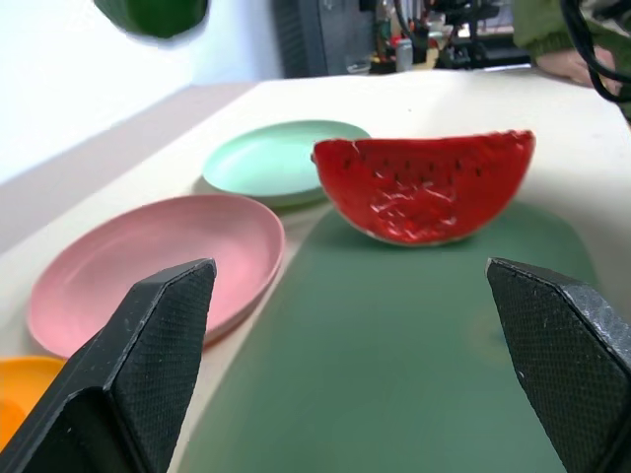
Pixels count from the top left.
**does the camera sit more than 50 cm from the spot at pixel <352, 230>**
Nope.

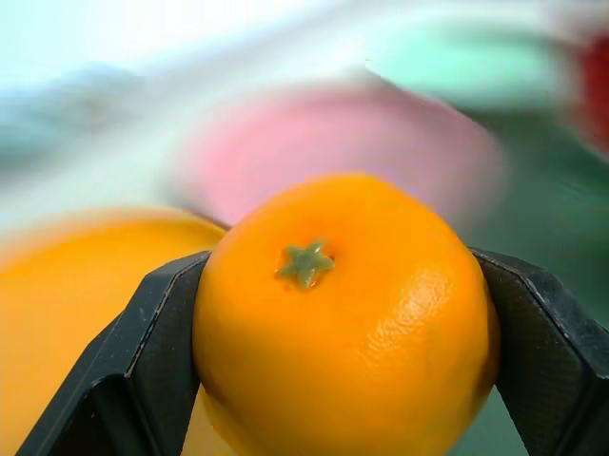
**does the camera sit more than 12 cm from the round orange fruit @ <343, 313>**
Nope.

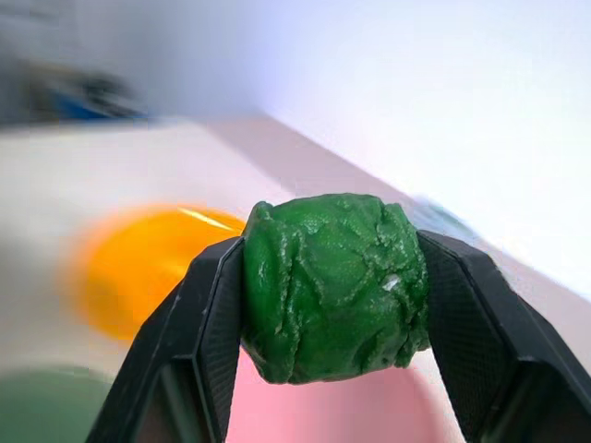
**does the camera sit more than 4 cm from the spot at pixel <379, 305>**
Yep.

